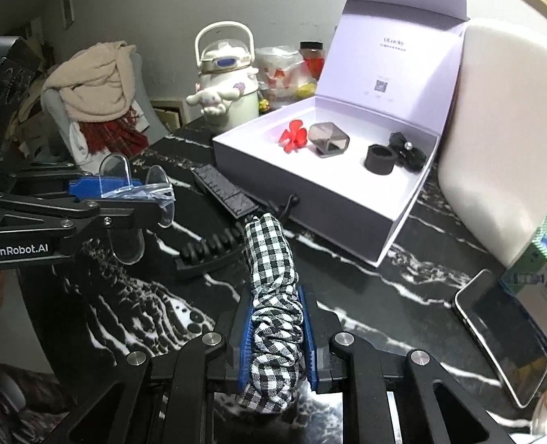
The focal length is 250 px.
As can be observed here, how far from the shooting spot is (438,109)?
0.917 ft

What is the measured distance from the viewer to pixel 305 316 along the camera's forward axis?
0.297 feet

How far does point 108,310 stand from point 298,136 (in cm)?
31.8

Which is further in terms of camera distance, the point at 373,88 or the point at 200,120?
the point at 200,120

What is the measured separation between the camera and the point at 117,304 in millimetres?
195

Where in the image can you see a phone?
(502,333)

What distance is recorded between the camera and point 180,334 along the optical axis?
17.8cm

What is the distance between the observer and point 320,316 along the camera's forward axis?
89 millimetres

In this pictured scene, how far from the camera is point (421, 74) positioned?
11.09 inches

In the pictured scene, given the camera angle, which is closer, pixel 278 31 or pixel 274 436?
pixel 274 436

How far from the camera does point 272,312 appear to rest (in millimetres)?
94

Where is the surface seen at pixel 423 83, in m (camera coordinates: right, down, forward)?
(0.223, -0.207, 0.283)

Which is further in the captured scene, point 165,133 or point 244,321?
point 165,133

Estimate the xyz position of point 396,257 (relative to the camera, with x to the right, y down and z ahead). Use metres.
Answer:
(0.119, 0.035, 0.221)

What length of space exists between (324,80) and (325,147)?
0.499ft

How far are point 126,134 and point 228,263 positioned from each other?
0.874 meters

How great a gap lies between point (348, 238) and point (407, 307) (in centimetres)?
8.3

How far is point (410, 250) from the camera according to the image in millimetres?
226
